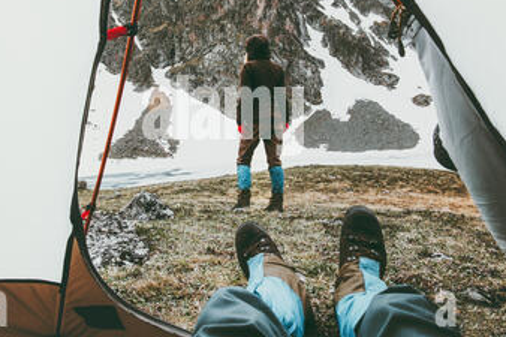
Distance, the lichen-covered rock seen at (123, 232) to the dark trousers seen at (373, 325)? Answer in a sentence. In the real scene, the lichen-covered rock seen at (123, 232) and the dark trousers seen at (373, 325) are separated by 2.01 meters, point to point.
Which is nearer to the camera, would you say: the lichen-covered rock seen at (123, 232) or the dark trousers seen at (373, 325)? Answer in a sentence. Of the dark trousers seen at (373, 325) and the lichen-covered rock seen at (123, 232), the one nearer the lens is the dark trousers.
